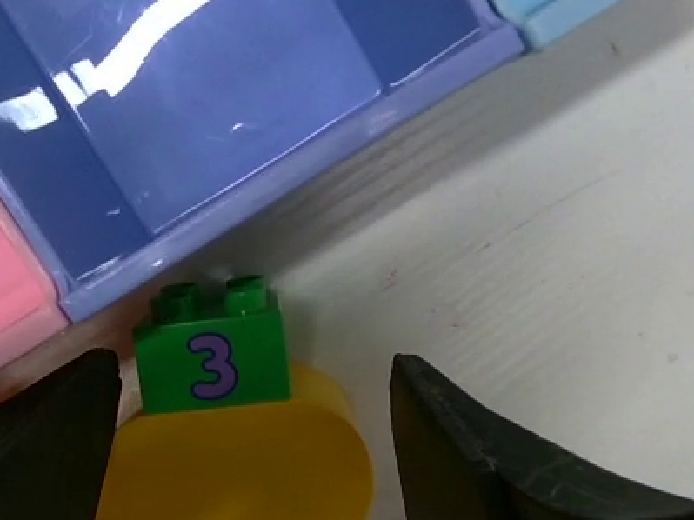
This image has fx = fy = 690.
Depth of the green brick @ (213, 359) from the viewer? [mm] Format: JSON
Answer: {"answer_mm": 140}
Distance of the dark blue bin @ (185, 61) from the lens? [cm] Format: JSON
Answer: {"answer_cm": 16.2}
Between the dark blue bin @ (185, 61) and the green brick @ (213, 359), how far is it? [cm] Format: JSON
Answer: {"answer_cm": 7.2}
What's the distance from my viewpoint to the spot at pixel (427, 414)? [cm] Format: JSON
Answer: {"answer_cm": 11.3}
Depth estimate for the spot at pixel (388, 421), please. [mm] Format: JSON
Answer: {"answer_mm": 181}
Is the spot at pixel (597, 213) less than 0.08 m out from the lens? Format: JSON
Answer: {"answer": false}
